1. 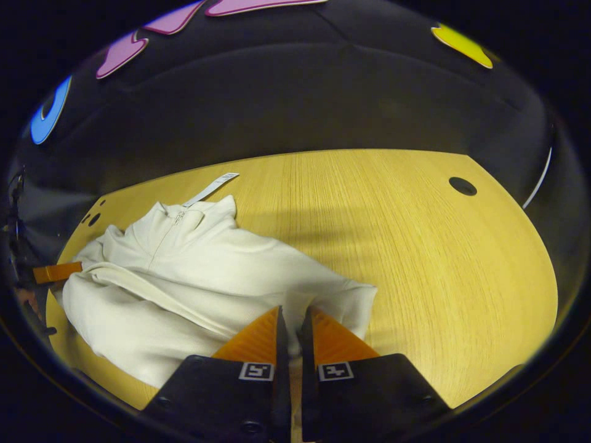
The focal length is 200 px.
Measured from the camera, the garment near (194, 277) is 165 mm away.
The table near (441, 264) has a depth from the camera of 157 mm.
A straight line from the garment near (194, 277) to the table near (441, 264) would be 246 mm long.
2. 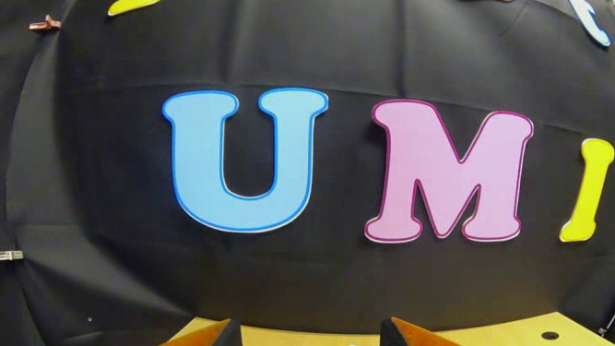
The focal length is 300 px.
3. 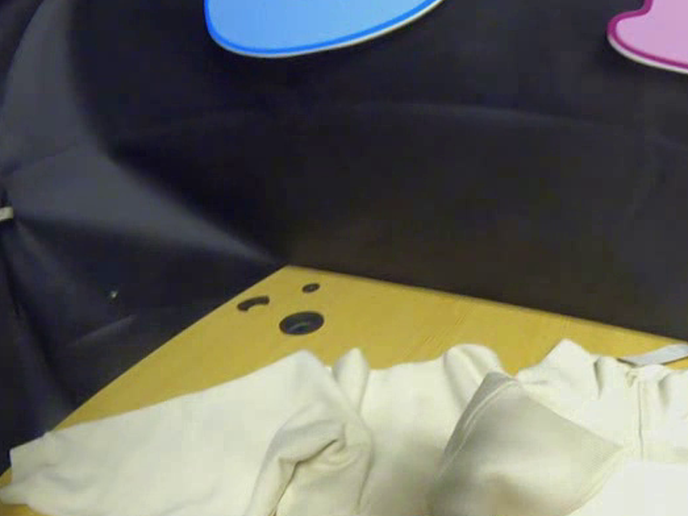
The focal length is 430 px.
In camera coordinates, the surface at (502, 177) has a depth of 368 mm.
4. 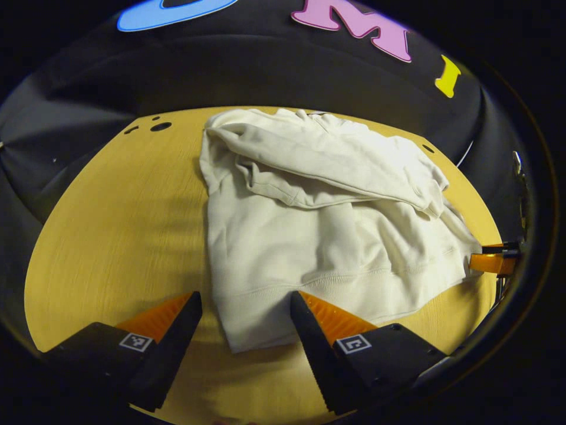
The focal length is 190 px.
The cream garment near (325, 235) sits 185 mm from the camera.
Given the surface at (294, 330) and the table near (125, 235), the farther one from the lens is the table near (125, 235).
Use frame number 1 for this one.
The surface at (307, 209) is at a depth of 234 mm.
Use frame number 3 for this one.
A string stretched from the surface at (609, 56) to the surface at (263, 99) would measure 333 mm.
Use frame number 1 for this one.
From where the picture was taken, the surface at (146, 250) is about 190 mm away.
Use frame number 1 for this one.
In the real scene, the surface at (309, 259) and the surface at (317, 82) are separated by 276 mm, point to point.
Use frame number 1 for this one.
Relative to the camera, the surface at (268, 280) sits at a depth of 160 mm.
